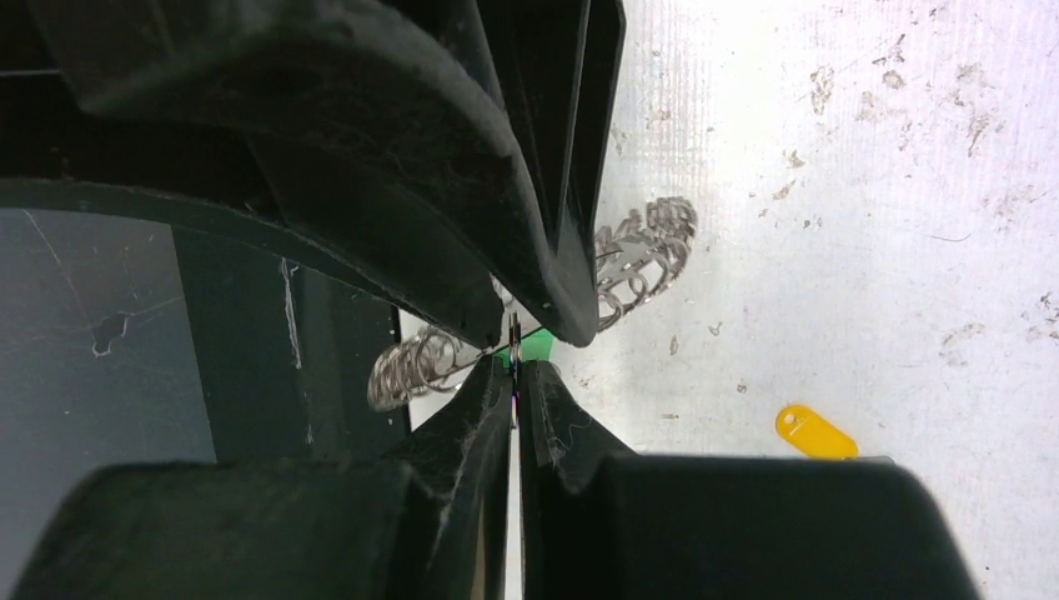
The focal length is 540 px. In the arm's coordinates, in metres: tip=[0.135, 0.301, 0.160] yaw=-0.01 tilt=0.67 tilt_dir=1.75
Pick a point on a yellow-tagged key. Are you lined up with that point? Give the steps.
Yellow-tagged key: pixel (814, 436)
Going straight down, the gripper lands at: (559, 271)
Offset right in the picture ~ 0.144 m
Offset up in the picture ~ -0.090 m
Picture right, in the arm's axes = (cos(yaw), sin(yaw)) = (cos(-0.01), sin(-0.01)) = (1.000, -0.010)
Picture up, in the arm's axes = (-sin(yaw), cos(yaw)) = (0.010, 1.000)
Move = offset right * picture right + offset up * picture up = 0.144 * (1.000, -0.010) + (-0.090) * (0.010, 1.000) = (0.143, -0.091) m
Target = tip + move = (0.135, 0.301) + (0.143, -0.091) = (0.278, 0.210) m
Length of the move = sqrt(0.143**2 + (-0.091)**2) = 0.169 m
Lined up (within 0.02 m)? 0.169 >= 0.02, so no
